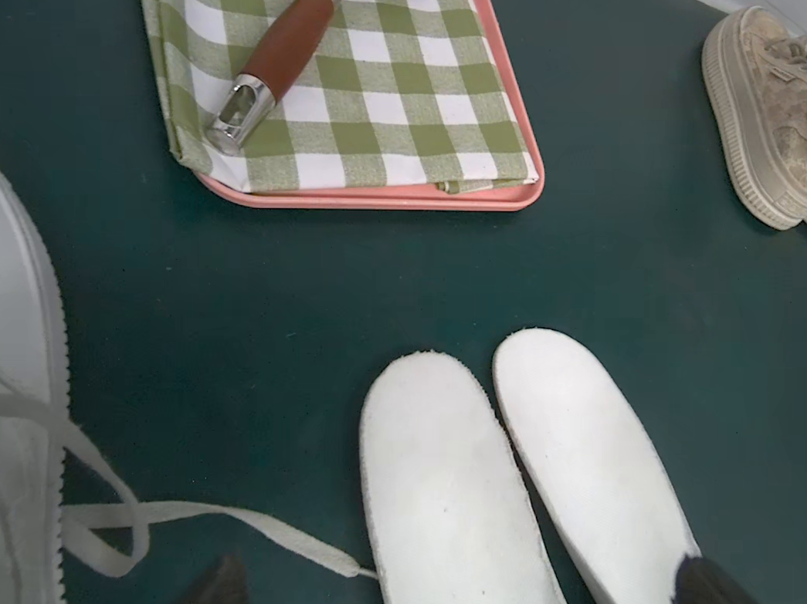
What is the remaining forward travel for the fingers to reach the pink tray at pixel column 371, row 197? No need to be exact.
0.22 meters.

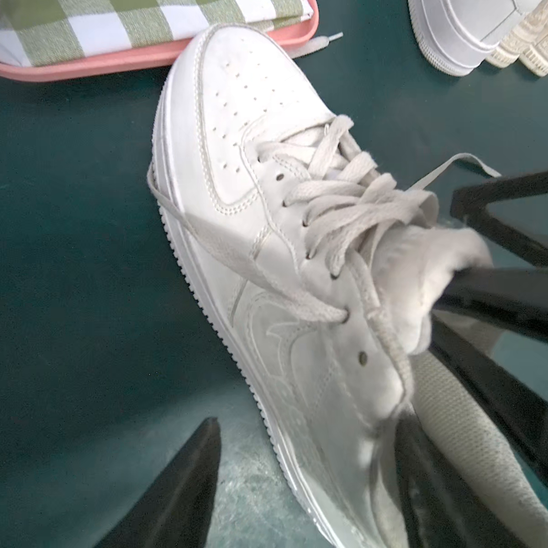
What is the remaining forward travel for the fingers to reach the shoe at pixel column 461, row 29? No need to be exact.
0.25 meters.

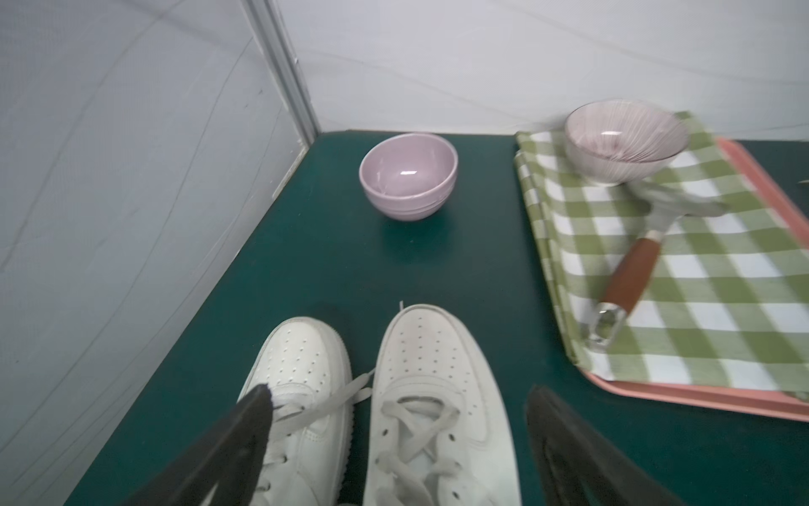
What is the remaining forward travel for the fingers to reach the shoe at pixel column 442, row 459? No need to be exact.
0.02 meters.

